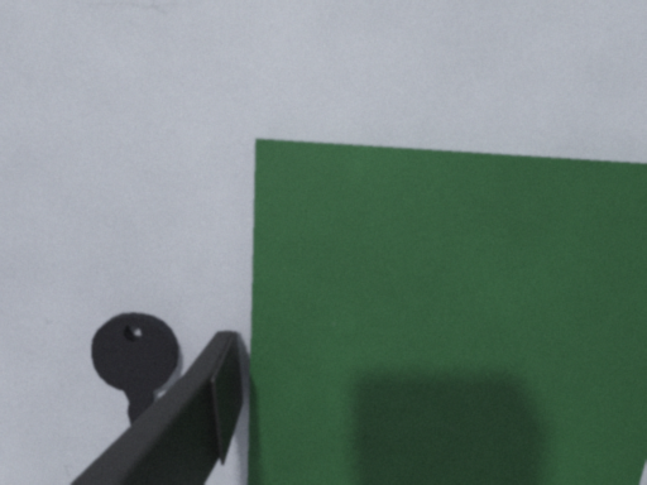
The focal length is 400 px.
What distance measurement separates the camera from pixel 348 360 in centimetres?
9.4

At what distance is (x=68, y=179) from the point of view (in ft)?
0.29

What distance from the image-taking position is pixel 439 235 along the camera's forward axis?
87 mm

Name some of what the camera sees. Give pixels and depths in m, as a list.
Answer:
- key (135, 358): 0.095 m
- tile (446, 317): 0.092 m

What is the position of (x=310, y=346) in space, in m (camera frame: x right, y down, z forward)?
(-0.003, 0.024, 0.093)

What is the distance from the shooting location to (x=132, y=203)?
0.294 ft

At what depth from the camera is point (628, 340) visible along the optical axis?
0.09 m

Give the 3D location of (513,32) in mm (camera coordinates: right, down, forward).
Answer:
(39, -43, 82)

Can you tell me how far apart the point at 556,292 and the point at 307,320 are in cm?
5.6

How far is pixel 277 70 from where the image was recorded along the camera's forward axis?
0.08 meters

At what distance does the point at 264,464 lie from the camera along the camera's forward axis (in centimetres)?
10.1

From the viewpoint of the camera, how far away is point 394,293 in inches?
3.56
